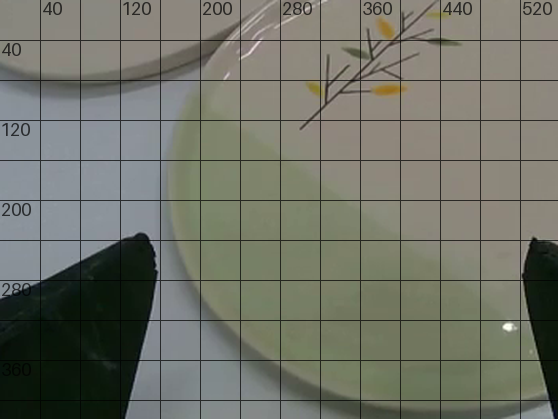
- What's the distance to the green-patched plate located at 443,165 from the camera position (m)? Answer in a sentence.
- It's about 0.236 meters away.
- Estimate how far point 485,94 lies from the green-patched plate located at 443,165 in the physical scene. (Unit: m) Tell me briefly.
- 0.040 meters
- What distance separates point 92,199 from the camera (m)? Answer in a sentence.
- I'd estimate 0.271 meters.
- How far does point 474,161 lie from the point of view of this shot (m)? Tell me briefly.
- Close to 0.234 meters.
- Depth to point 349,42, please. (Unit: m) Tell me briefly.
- 0.279 meters or so.
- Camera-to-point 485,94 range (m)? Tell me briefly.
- 0.248 meters from the camera.
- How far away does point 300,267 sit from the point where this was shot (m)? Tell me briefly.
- Estimated at 0.230 meters.
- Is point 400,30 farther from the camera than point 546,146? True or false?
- True
